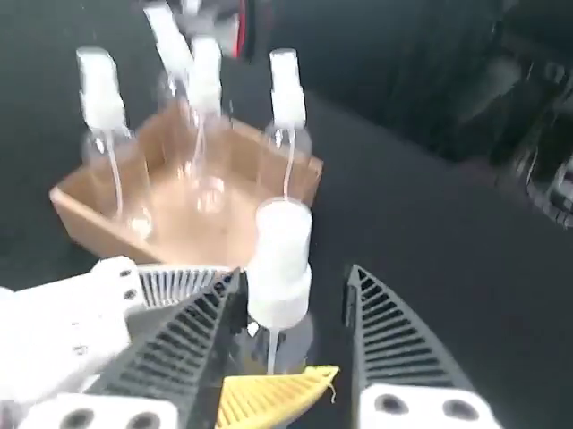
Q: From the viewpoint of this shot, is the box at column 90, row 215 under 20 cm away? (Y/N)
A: N
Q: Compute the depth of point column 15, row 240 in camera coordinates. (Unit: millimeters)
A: Close to 311 mm.
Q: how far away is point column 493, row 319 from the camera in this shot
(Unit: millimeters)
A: The depth is 326 mm.
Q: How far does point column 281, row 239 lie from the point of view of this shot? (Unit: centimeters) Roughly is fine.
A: That's 12 cm.
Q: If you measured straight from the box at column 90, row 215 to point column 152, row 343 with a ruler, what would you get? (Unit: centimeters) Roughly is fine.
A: About 22 cm, straight-line.
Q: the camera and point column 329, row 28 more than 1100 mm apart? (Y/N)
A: N
